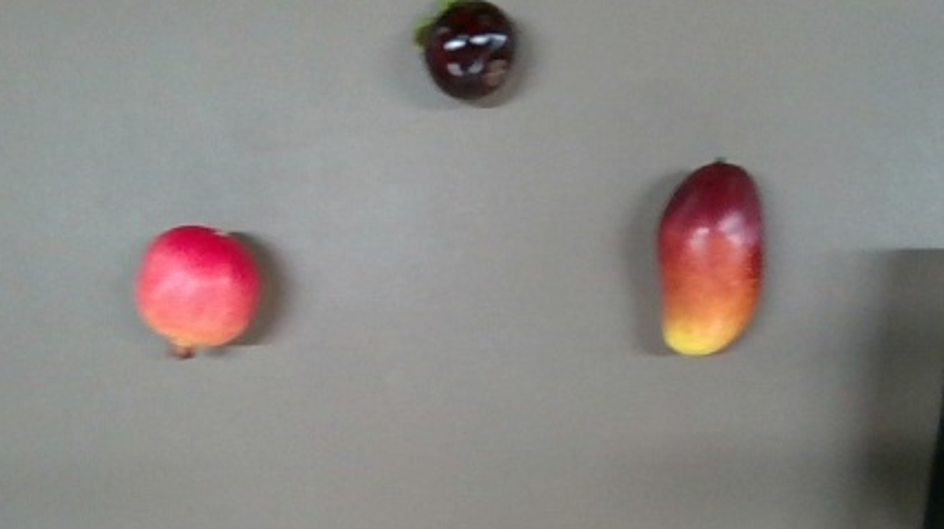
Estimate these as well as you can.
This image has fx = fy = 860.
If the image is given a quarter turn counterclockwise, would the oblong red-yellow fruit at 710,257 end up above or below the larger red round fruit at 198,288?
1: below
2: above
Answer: 2
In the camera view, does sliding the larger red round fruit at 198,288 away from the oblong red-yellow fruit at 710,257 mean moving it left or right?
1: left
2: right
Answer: 1
